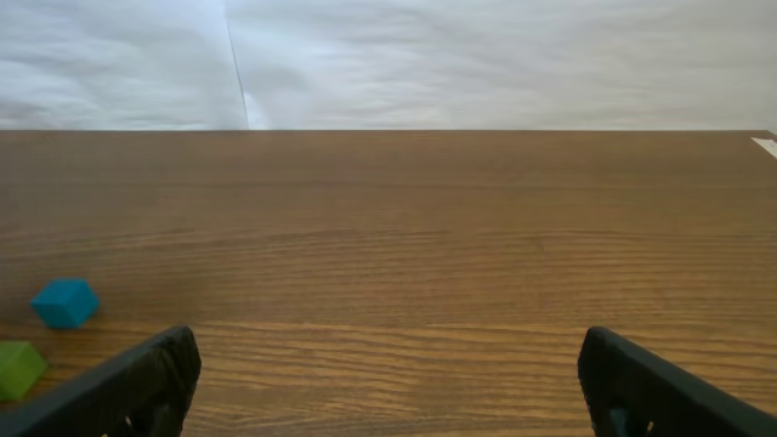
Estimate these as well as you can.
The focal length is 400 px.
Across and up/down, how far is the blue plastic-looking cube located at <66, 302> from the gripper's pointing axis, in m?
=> To center the blue plastic-looking cube located at <66, 302> on the tool axis, the gripper moves 0.244 m left and 0.119 m down.
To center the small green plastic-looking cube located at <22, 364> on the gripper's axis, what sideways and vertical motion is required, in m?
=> It's 0.237 m left and 0.128 m down in the gripper's frame.
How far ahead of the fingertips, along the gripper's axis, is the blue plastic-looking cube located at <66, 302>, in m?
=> Still 0.154 m.
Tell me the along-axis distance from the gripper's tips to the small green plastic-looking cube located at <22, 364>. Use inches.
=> Estimated 4.1 in.
